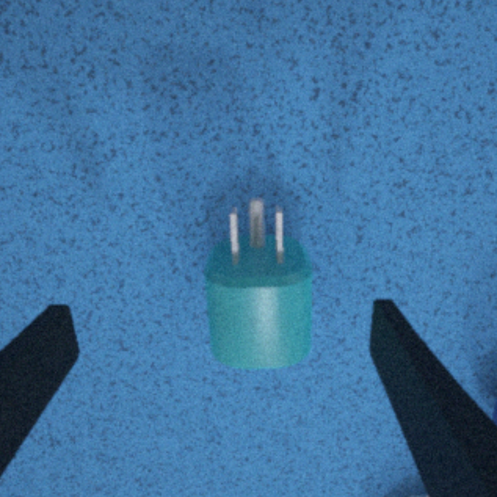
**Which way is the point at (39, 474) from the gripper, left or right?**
left

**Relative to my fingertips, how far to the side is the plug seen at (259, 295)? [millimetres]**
right 9

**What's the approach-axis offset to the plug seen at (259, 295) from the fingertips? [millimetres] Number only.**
9

